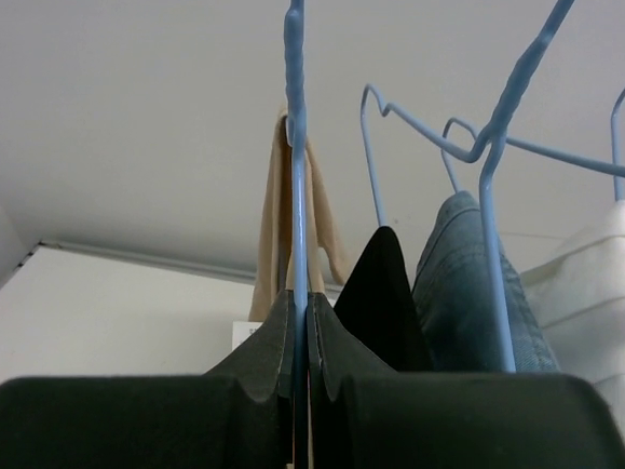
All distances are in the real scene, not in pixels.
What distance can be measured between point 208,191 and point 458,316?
556 mm

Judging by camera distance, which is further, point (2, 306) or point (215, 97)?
point (2, 306)

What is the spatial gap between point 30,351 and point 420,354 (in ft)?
2.171

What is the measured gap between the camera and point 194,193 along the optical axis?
733 millimetres

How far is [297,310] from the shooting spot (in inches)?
4.72

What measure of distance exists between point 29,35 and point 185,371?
53.2 centimetres

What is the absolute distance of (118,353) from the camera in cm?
64.9

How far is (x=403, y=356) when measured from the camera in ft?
0.727

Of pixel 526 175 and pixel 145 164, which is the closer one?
pixel 526 175

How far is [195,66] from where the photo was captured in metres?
0.581

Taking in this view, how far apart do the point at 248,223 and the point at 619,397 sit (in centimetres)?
61.3

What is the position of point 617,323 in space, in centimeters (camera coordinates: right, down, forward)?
(17.1, 5.0, 23.6)

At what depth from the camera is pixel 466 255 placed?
0.856 feet

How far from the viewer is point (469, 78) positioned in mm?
528

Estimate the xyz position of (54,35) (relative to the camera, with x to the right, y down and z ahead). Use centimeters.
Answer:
(-36.1, -27.9, 58.7)

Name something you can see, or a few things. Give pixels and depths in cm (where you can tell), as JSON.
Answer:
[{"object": "hanger", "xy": [298, 135]}, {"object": "black garment", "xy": [382, 286], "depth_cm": 25.3}, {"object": "white garment", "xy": [593, 286], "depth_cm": 25.9}, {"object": "denim garment", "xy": [463, 277], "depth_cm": 25.5}]

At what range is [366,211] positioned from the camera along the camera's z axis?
0.692 meters
